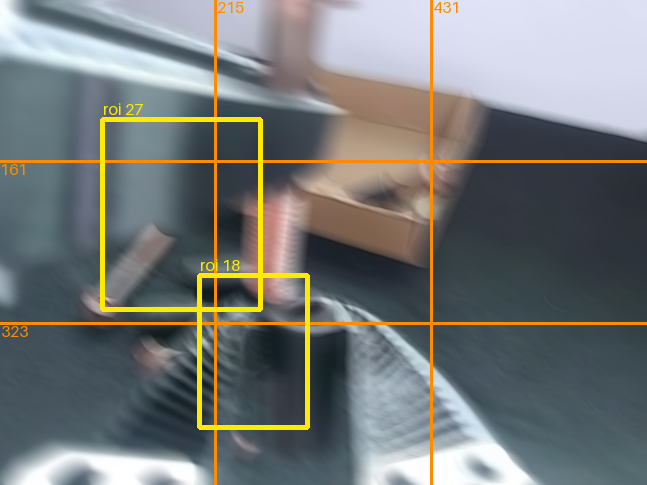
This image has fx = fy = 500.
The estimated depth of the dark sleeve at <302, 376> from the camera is 0.116m.
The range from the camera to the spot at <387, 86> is 0.404m.
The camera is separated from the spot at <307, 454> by 0.125m.
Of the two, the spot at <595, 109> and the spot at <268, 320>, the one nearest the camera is the spot at <268, 320>.
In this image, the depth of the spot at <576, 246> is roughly 0.318m.
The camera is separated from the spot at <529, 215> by 0.340m.
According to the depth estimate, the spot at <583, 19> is 0.375m from the camera.
